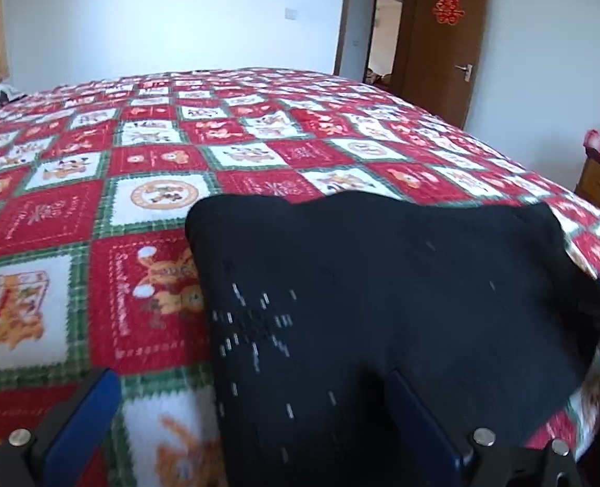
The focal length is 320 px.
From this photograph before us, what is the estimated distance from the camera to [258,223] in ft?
0.481

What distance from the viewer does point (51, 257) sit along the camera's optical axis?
0.485 feet

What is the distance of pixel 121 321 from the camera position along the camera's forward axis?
0.129 metres

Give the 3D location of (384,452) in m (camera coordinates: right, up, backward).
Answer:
(0.032, -0.070, -0.090)

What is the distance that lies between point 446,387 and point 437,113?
2951 mm

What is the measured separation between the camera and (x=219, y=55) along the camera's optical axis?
6.596 ft

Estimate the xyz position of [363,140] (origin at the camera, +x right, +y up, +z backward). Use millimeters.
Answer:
(98, 155, -454)

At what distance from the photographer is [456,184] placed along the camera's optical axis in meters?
0.354

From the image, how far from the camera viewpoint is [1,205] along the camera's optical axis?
183 mm

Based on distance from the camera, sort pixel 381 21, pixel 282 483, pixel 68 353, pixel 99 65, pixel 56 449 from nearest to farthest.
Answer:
1. pixel 56 449
2. pixel 282 483
3. pixel 68 353
4. pixel 99 65
5. pixel 381 21

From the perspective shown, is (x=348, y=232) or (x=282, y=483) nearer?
(x=282, y=483)

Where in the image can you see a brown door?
[446, 33]

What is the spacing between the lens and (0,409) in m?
0.075

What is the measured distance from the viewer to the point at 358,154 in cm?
38.5

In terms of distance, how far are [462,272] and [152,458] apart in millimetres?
173

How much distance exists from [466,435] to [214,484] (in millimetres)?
88

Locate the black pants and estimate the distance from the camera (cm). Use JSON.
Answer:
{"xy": [373, 303], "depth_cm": 13.3}

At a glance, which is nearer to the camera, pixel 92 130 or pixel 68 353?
pixel 68 353

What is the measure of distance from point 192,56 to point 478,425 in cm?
246.3
